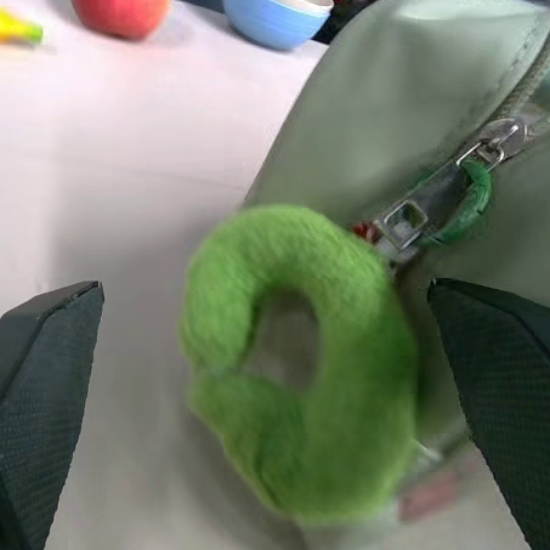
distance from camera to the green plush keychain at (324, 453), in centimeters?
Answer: Depth: 9.6 centimeters.
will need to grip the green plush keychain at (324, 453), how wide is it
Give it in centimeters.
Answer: Somewhere near 4.9 centimeters.
